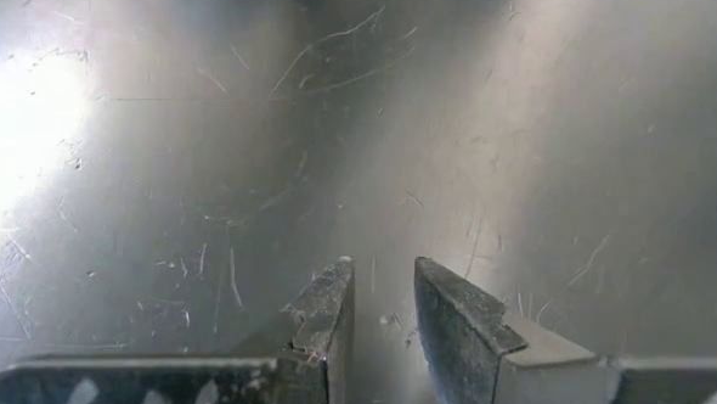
### Determine the distance from the point at column 588, row 6 to the black mat located at column 140, row 127. (in mm)
Estimated: 287 millimetres.

### Determine the distance from the point at column 284, row 48 to the point at column 494, row 41. (in mm)
Estimated: 129 millimetres.

### Determine the distance from the point at column 44, row 83 to the point at column 101, row 28. (in mm)
Estimated: 49 millimetres.

